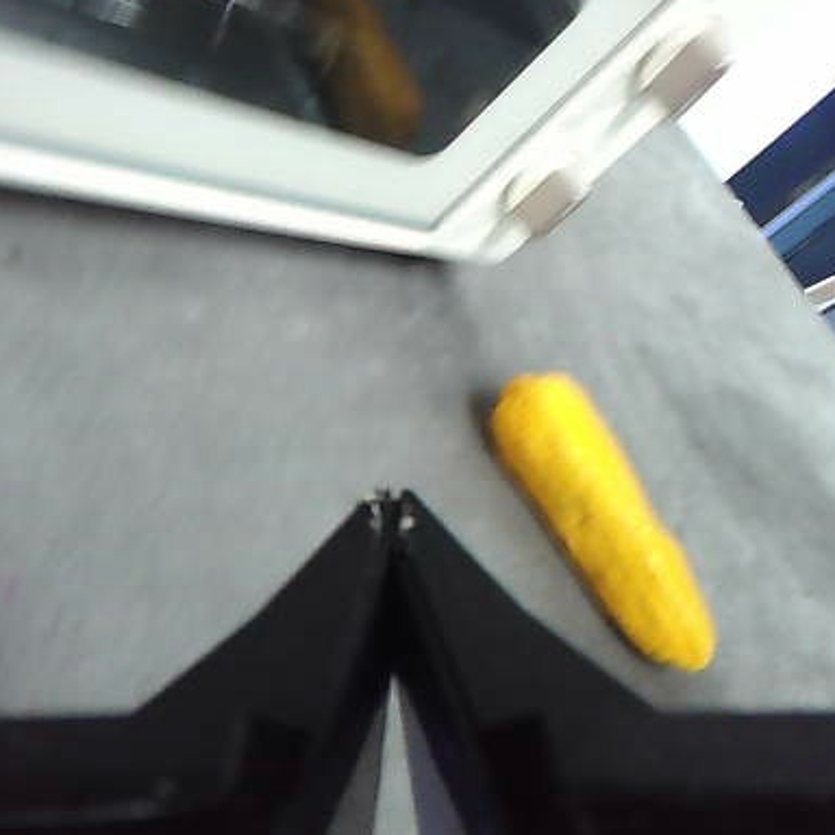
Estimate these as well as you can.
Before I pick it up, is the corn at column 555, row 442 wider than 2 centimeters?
Yes.
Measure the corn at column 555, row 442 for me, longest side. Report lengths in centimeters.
13.7 centimeters.
